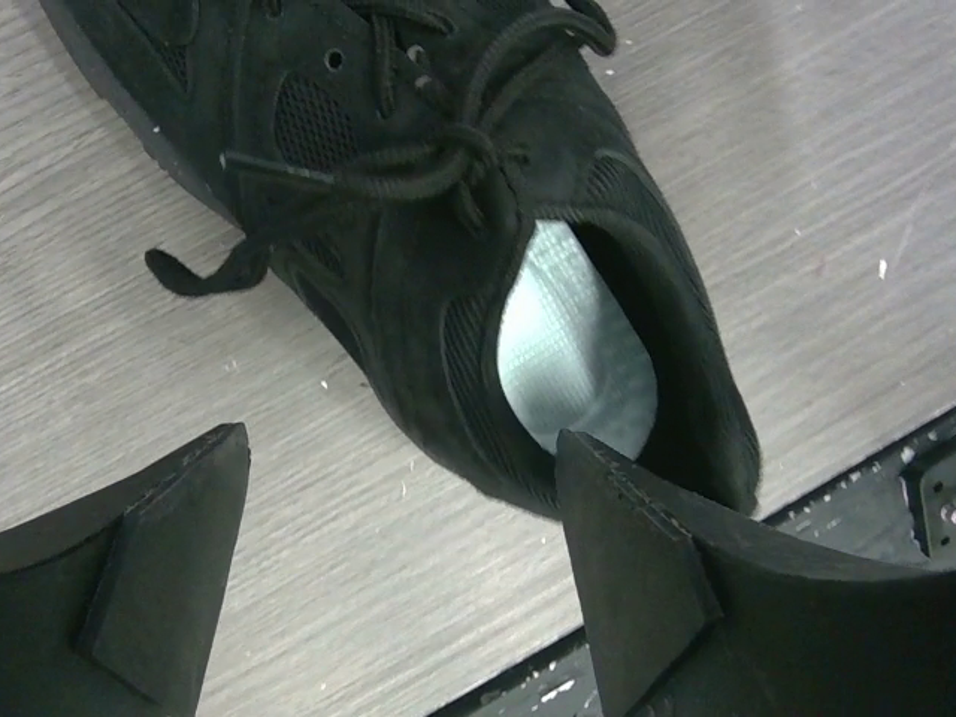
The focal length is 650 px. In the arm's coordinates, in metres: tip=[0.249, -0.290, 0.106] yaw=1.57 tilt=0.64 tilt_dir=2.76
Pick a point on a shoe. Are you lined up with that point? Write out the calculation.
Shoe: pixel (395, 130)
Where the gripper would land if lowered vertically: (334, 343)
Error right in the image ≈ 0.001 m
Error up in the image ≈ 0.067 m
Image right, in the arm's axes = (cos(yaw), sin(yaw)) = (cos(1.57), sin(1.57)) = (0.001, 1.000)
Image up, in the arm's axes = (-sin(yaw), cos(yaw)) = (-1.000, 0.001)
Move = error right × image right + error up × image up = 0.001 × (0.001, 1.000) + 0.067 × (-1.000, 0.001) = (-0.067, 0.001) m
Target = tip + move = (0.249, -0.290) + (-0.067, 0.001) = (0.182, -0.289) m
Distance to move = √((-0.067)² + 0.001²) = 0.067 m
Lined up (within 0.02 m)? 0.067 ≥ 0.02, so no
